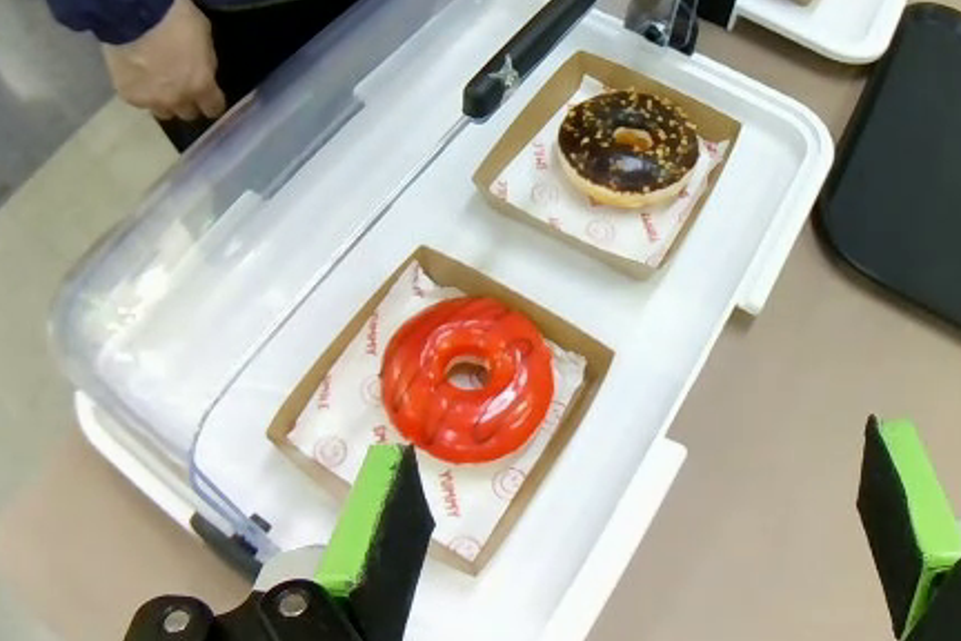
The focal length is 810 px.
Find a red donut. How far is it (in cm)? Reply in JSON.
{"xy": [459, 423], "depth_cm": 38.4}
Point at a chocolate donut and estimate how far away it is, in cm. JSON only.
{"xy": [628, 145], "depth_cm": 51.9}
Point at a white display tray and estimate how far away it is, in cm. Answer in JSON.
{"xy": [850, 23], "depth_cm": 66.2}
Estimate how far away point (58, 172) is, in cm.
149.2
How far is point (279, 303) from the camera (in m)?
0.461
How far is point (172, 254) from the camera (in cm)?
43.9
